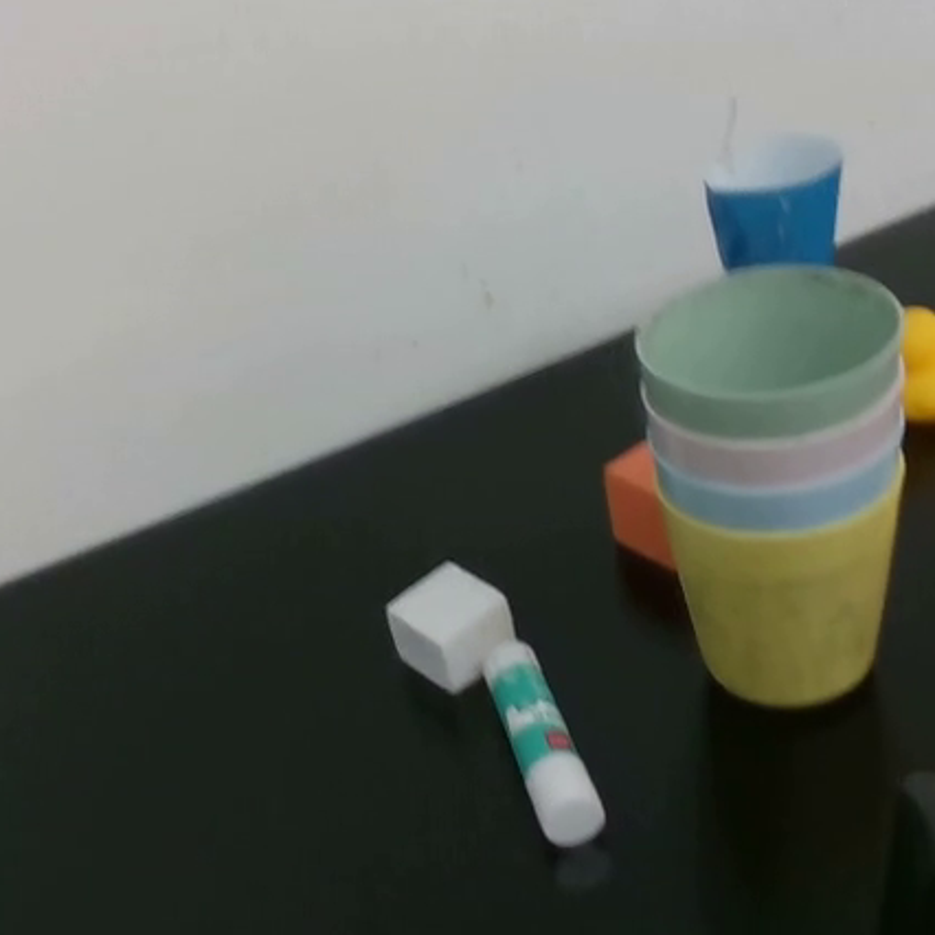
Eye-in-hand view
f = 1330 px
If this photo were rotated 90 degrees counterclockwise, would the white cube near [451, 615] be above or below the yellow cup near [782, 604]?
below
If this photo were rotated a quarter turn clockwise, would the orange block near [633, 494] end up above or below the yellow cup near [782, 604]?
above
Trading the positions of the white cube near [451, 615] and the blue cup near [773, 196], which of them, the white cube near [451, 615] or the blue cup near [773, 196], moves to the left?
the blue cup
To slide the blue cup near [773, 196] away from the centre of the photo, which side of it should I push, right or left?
left
